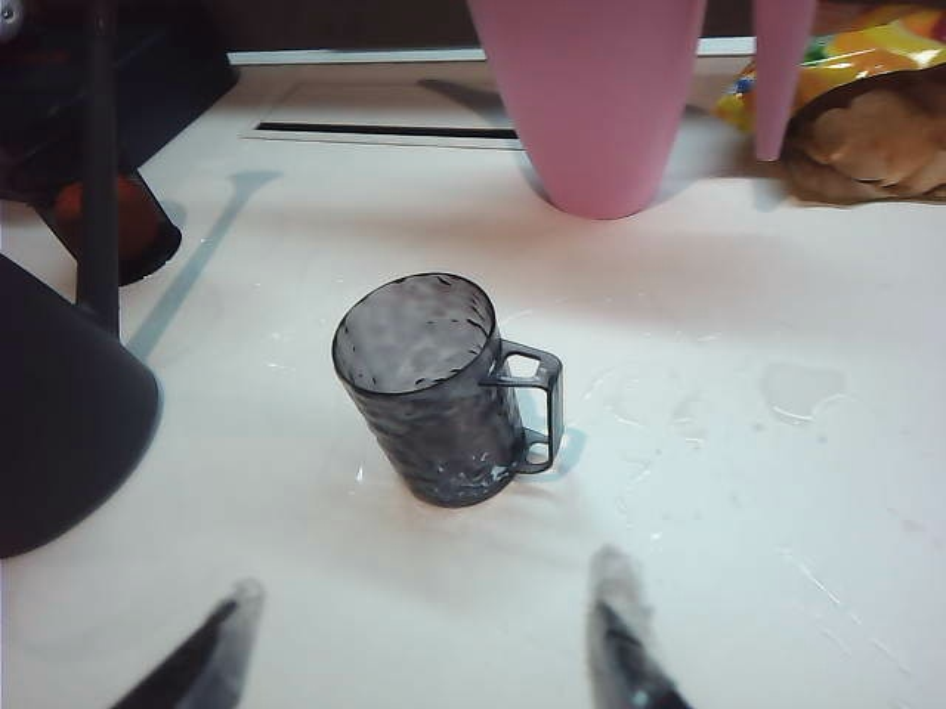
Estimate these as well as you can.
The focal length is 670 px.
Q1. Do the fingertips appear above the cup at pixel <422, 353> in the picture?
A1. No

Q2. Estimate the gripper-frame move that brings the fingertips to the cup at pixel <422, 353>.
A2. 2.6 cm to the left, 9.5 cm down, 22.4 cm forward

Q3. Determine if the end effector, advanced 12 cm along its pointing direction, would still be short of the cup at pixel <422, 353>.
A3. Yes

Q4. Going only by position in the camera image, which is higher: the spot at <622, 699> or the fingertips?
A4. The fingertips

